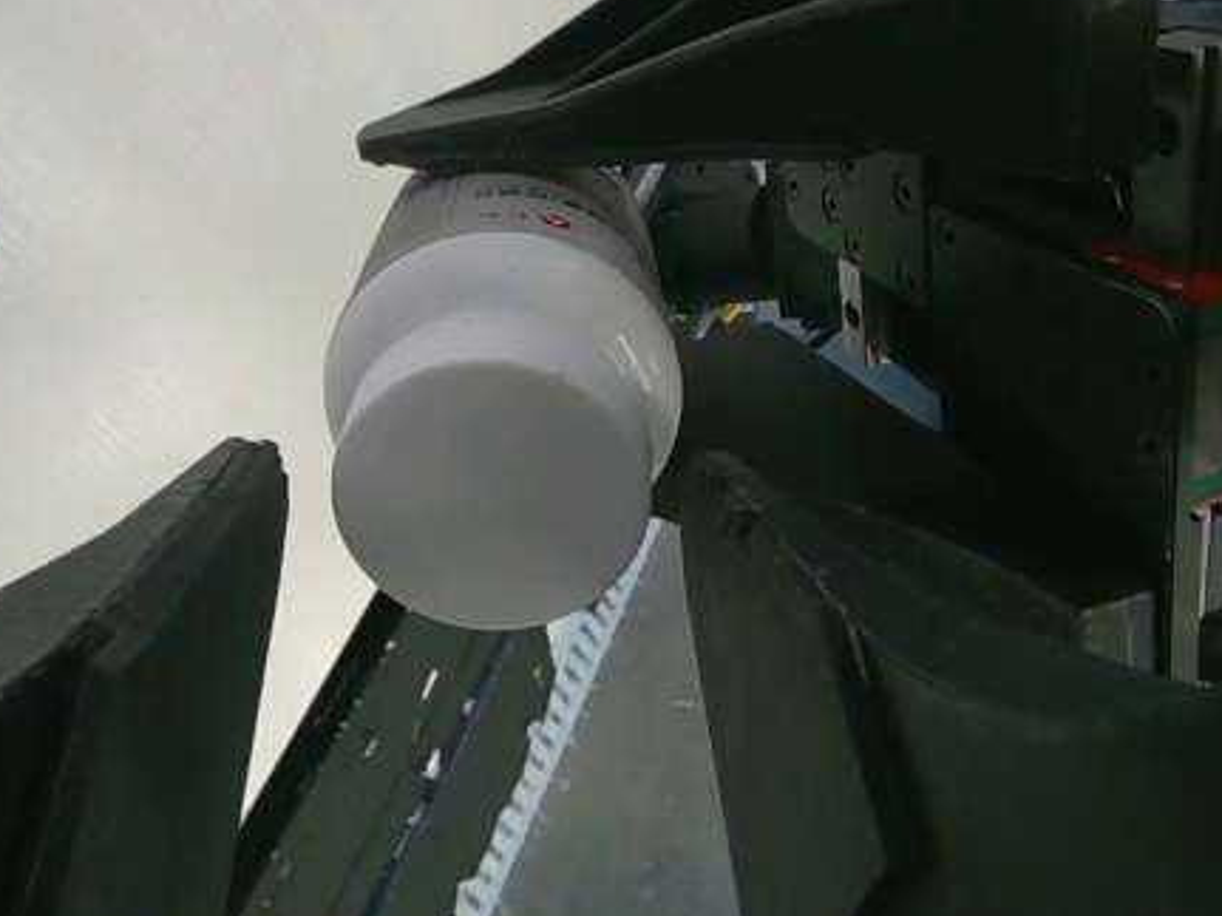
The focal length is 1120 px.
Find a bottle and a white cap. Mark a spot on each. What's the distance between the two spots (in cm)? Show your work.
Bottle: pixel (506, 395), depth ~ 12.8 cm
White cap: pixel (491, 472), depth ~ 13.3 cm
Difference in the image plane ~ 1.0 cm
Depth difference = 13.3 - 12.8 = 0.5 cm
Distance = sqrt(difference in the image plane**2 + depth difference**2) = sqrt(1.0**2 + 0.5**2) = 1.1 cm
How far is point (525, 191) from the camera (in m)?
0.17
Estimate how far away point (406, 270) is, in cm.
14.7
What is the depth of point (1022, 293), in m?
0.15
